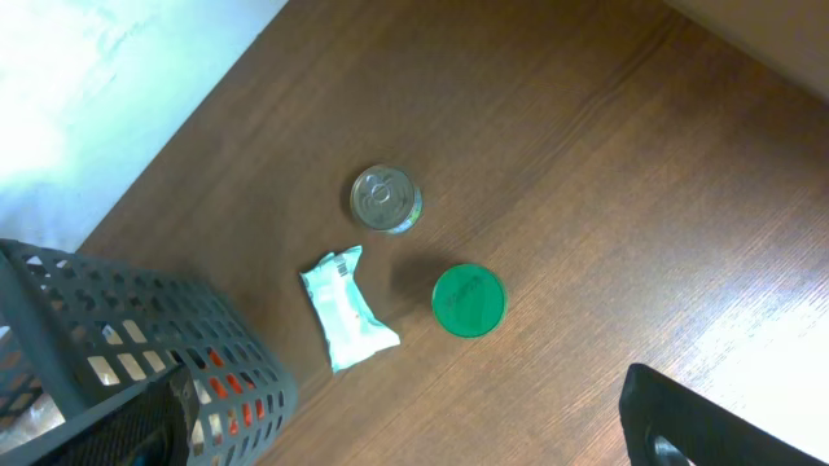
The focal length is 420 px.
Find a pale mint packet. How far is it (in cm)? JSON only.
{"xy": [358, 335], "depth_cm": 45.1}
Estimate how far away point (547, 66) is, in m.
0.468
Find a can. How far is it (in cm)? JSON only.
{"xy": [386, 199], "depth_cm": 46.2}
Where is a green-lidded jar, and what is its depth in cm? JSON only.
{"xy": [470, 290], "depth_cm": 37.4}
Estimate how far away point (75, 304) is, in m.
0.309
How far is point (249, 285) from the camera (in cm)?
52.9
